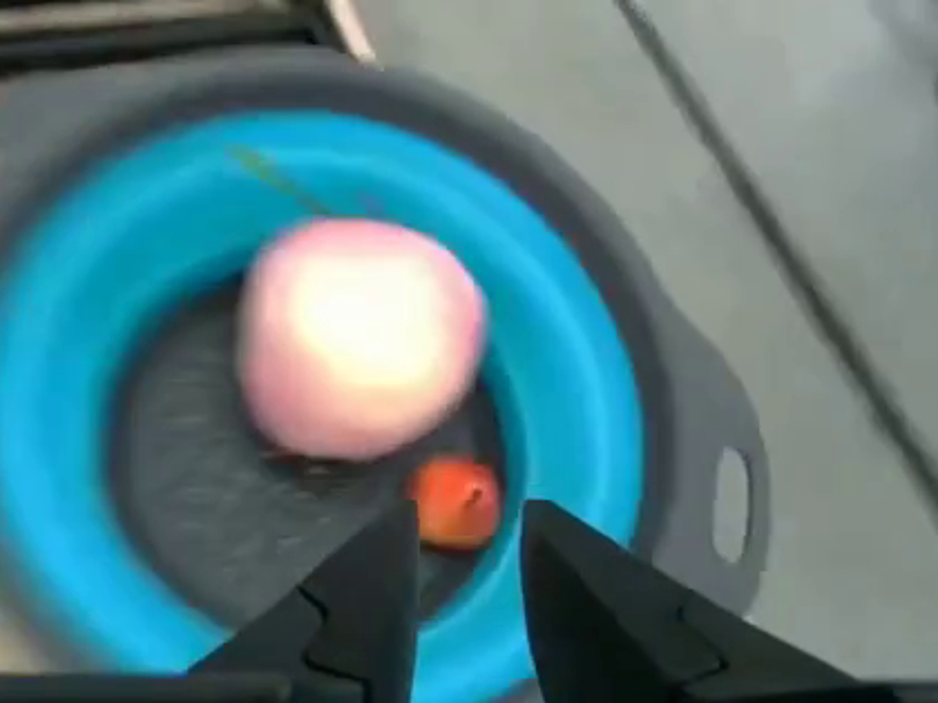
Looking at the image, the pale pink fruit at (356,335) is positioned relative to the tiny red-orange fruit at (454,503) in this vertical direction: up.
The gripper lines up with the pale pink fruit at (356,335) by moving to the left.
